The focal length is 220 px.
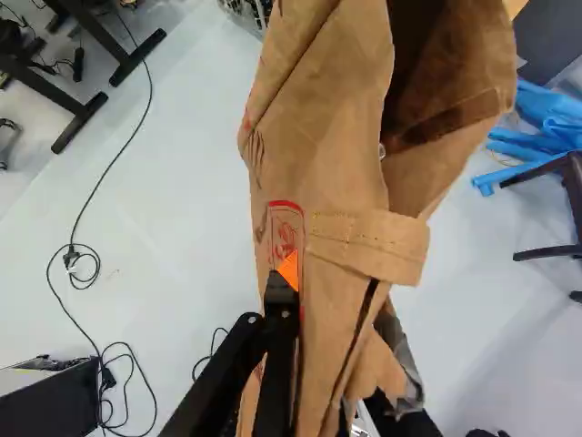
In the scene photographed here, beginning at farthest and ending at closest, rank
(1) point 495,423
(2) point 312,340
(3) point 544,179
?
(3) point 544,179 → (1) point 495,423 → (2) point 312,340

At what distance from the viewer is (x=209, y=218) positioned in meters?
1.380

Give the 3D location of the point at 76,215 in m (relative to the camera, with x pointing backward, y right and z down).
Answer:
(-1.464, -1.512, -0.073)

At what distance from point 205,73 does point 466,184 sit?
186.2cm

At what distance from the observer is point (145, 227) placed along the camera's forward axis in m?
1.408

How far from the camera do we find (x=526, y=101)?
1.141m

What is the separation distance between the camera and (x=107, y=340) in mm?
1314

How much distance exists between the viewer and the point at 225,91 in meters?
1.514

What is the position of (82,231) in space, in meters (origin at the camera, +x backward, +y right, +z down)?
(-1.442, -1.449, 0.037)

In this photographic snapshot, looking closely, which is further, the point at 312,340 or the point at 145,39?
the point at 145,39

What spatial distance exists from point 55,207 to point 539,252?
2935 mm

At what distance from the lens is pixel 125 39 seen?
168.4cm

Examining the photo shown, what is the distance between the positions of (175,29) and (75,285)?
1.974 metres

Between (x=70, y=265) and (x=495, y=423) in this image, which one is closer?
(x=495, y=423)

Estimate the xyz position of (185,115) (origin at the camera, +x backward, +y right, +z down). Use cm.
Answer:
(-151.5, -79.1, -77.1)

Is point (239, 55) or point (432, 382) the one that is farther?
point (239, 55)

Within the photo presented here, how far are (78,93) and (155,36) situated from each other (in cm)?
73.5

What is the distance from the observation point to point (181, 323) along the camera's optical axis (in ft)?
4.245

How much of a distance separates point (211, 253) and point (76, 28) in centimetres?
229.3

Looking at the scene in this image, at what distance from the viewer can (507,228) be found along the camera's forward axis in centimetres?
119.6

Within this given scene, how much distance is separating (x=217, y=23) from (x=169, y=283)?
190.4 centimetres

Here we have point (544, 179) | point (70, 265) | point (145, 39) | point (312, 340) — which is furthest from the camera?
point (145, 39)

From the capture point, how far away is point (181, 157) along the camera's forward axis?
146.5cm
